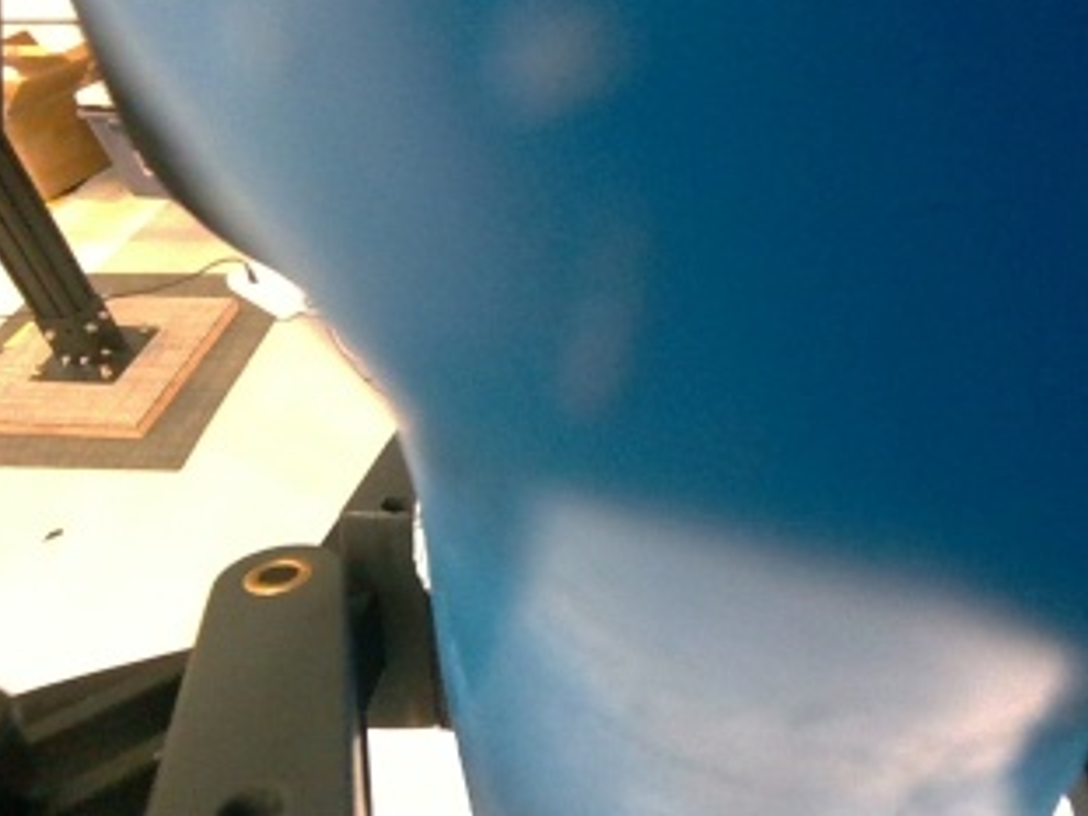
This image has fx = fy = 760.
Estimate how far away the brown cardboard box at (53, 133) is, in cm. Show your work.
Physical size ~ 41.0 cm
Edges: (39, 46), (63, 191)
Size in the image = sqrt((63 - 39)**2 + (191 - 46)**2) = 147 px
Depth = focal length * physical size / size in the image = 760 * 41.0 / 147 = 212.0 cm
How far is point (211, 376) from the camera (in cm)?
149.2
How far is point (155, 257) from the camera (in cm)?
182.7
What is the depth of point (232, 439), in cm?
135.4
